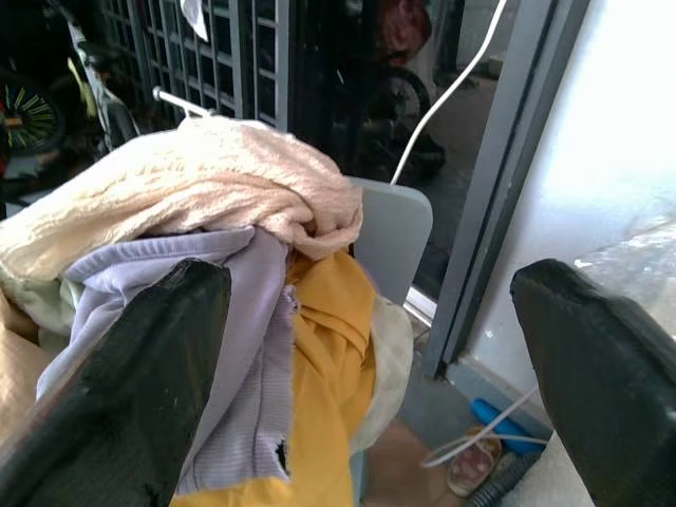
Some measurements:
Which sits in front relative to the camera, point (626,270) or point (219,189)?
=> point (626,270)
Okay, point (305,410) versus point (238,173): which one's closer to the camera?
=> point (305,410)
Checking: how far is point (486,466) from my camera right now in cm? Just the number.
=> 87.8
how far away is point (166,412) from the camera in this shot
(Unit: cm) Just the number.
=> 6.9
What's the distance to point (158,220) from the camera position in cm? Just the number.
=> 27.1
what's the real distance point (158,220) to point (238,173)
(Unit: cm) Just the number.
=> 6.5
